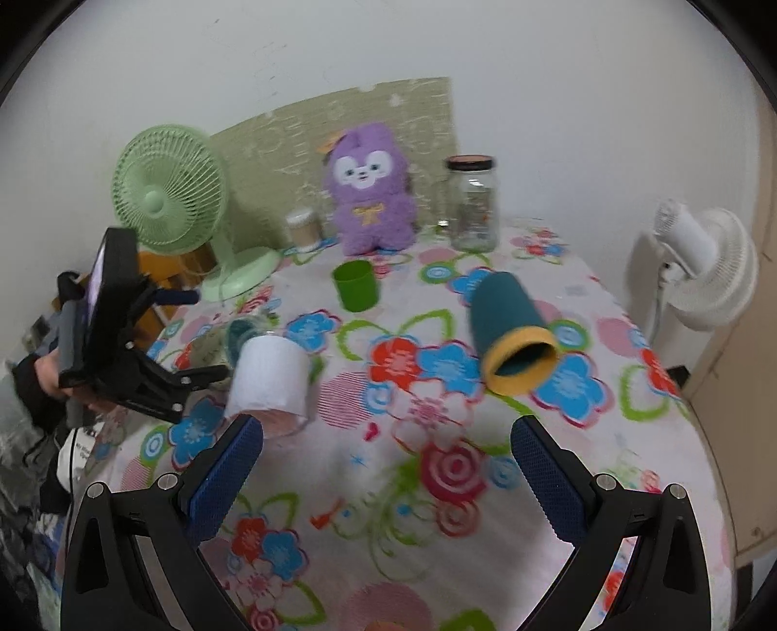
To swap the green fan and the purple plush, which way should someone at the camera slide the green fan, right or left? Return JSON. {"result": "right"}
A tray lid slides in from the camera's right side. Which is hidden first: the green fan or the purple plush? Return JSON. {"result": "the purple plush"}
